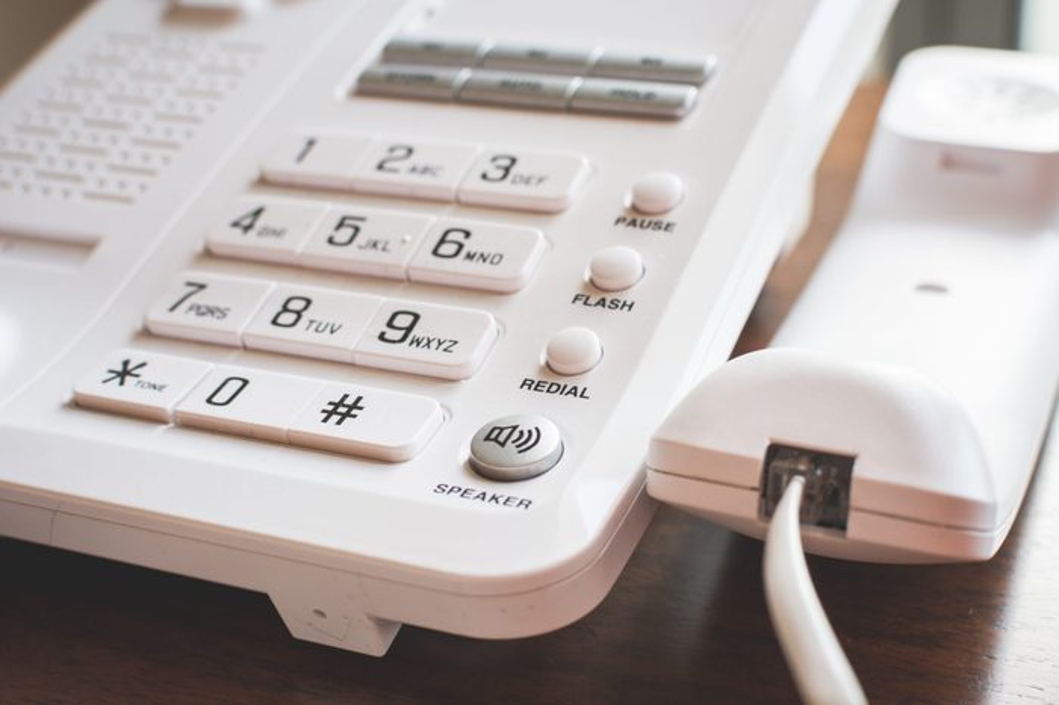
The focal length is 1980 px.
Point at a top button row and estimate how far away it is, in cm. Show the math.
Position in the image: (549, 61)
Endpoints: (386, 49), (710, 70)
Apparent size = sqrt((710 - 386)^2 + (70 - 49)^2) = 325 px
Actual size: about 4.5 cm
Distance from the camera = focal length * actual size / apparent size = 1980 * 4.5 / 325 = 27.4 cm
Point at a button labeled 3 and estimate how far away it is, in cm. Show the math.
Position in the image: (525, 180)
Endpoints: (460, 183), (587, 177)
Apparent size = sqrt((587 - 460)^2 + (183 - 177)^2) = 127 px
Actual size: about 1.6 cm
Distance from the camera = focal length * actual size / apparent size = 1980 * 1.6 / 127 = 24.9 cm
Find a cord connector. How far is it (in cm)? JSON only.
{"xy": [817, 484], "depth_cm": 21.4}
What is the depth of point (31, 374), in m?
0.249
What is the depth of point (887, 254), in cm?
26.3
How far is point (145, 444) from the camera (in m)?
0.234
